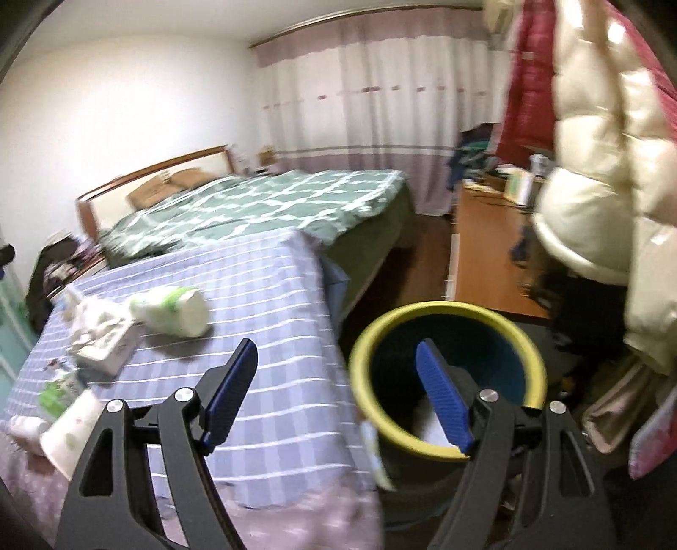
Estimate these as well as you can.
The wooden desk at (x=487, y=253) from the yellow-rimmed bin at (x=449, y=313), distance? Approximately 0.53 m.
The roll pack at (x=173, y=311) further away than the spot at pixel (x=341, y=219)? No.
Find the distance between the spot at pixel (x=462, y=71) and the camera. Approximately 1.85 m.
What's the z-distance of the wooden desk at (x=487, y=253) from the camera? Approximately 0.76 m.
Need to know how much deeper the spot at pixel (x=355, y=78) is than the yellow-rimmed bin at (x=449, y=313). Approximately 1.98 m.
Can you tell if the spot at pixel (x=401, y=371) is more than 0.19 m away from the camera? Yes.
